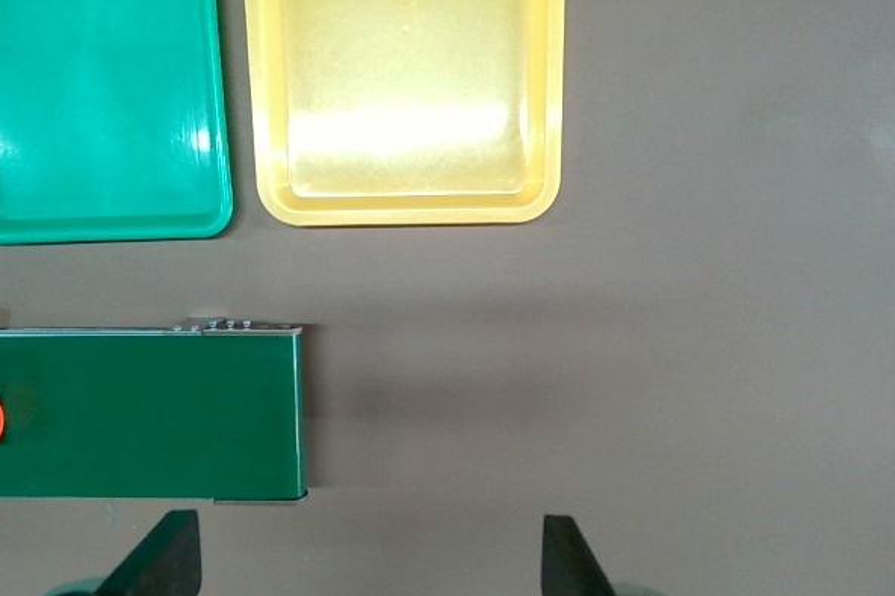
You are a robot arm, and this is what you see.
Operator: Estimate the camera's range to the tray @ 405,67. (Unit: millimetres) Roughly is fine.
Robot: 514 millimetres
Operator: What's the horizontal offset of the tray @ 405,67 from the tool tip in this view, in millimetres? Roughly is fine.
Robot: right: 6 millimetres
Operator: Teleop check: in the wrist view, should I jog up or down to line up with the tray @ 405,67, and how far, in millimetres? Roughly is fine.
Robot: up: 236 millimetres
